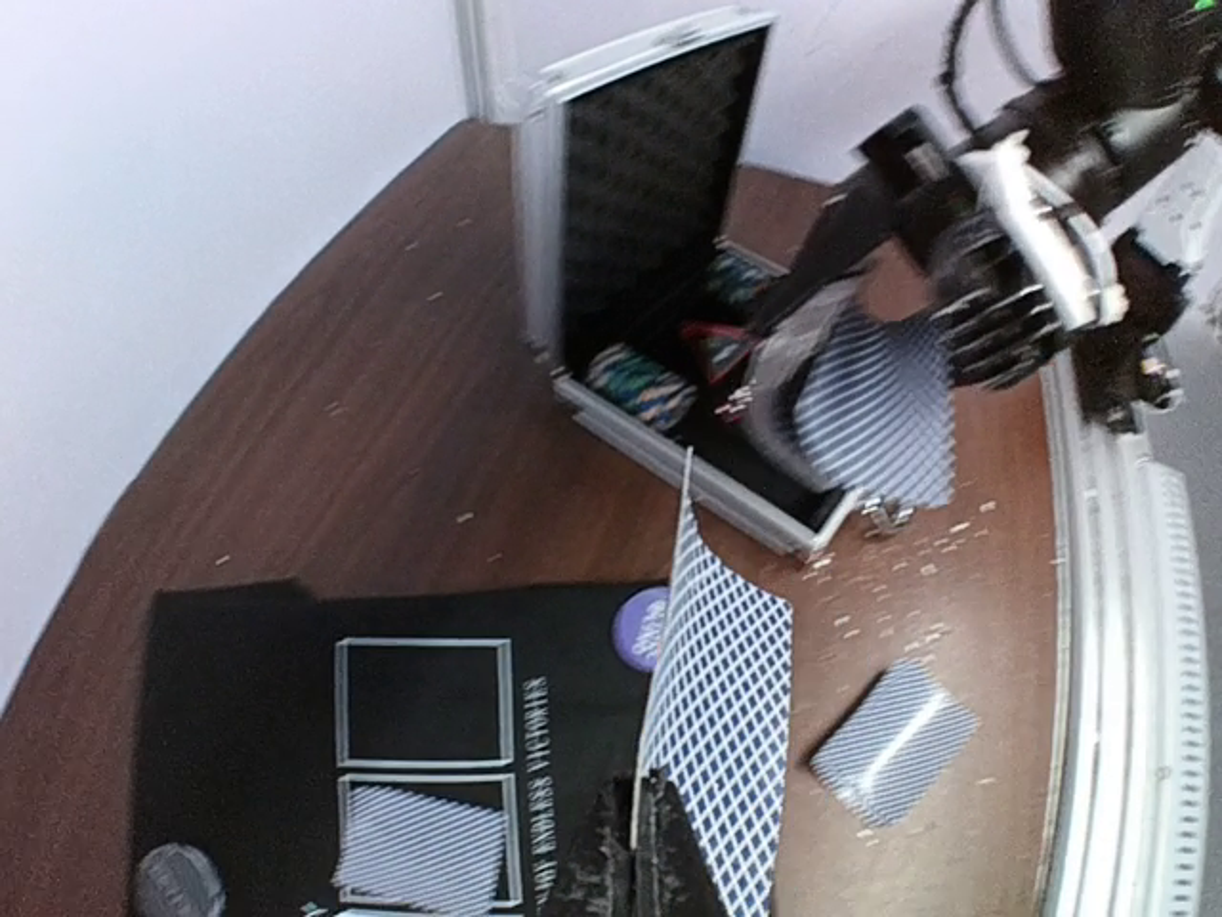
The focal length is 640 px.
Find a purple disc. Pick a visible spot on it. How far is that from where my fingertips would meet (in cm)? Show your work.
Where the fingertips would meet: at (635, 806), depth ≈ 9.3 cm
Purple disc: at (642, 616), depth ≈ 35.5 cm
Forward = object depth − fingertip depth = 35.5 − 9.3 = 26.2 cm
Right of the fingertips ≈ 0.7 cm
Down from the fingertips ≈ 2.5 cm
Distance = √(forward² + right² + down²) = √(26.2² + 0.7² + 2.5²) = 26.3 cm
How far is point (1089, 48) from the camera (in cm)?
13.1
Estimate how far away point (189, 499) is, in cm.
40.3
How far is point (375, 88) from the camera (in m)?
0.551
